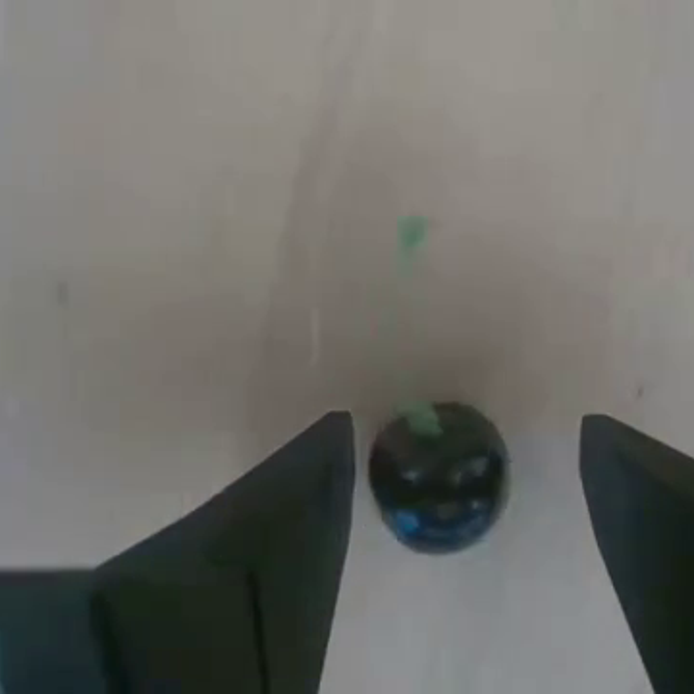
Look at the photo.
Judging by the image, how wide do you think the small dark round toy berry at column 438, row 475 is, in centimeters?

Approx. 2.4 centimeters

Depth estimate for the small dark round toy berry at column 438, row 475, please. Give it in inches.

Approx. 4.0 inches

